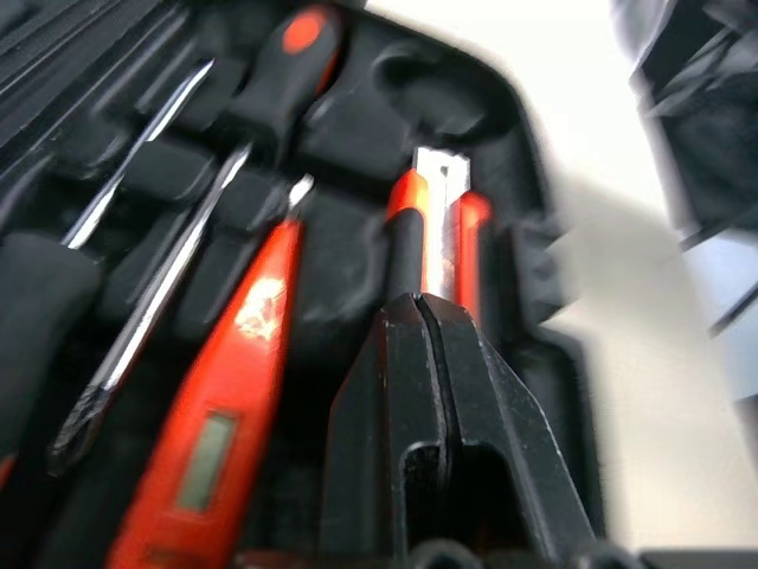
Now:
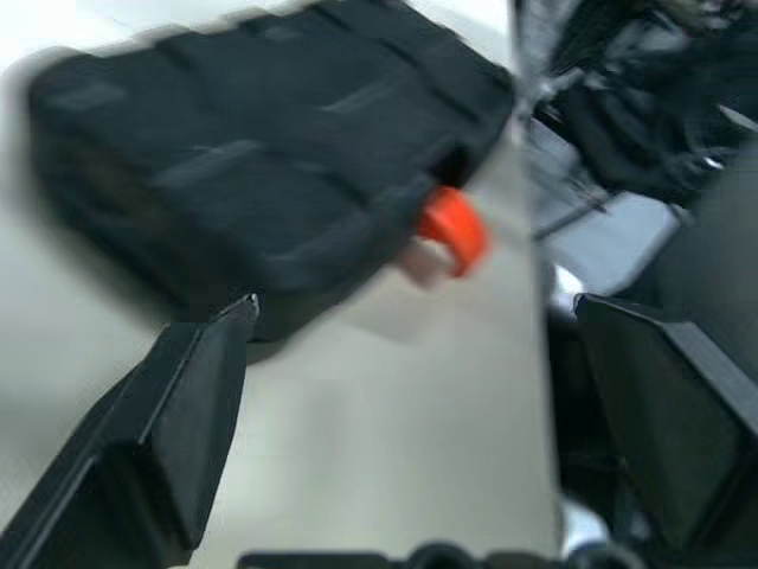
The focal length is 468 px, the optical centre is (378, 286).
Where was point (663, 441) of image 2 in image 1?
on the gripper
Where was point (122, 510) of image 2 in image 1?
on the gripper
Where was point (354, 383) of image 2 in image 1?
out of view
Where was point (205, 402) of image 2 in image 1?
on the gripper
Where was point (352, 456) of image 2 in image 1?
out of view
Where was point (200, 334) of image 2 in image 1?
on the gripper
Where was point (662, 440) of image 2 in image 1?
on the gripper
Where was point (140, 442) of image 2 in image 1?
on the gripper
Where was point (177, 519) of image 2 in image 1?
on the gripper
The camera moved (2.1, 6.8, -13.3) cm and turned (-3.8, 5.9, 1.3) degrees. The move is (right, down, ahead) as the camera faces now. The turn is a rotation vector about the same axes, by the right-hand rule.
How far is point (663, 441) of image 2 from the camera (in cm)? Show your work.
Same point in image 1: it moves with the camera, so can't triangulate
Depth by eye ≈ 7.5 cm
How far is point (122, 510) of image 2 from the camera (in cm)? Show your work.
Same point in image 1: it moves with the camera, so can't triangulate
Depth by eye ≈ 6.0 cm
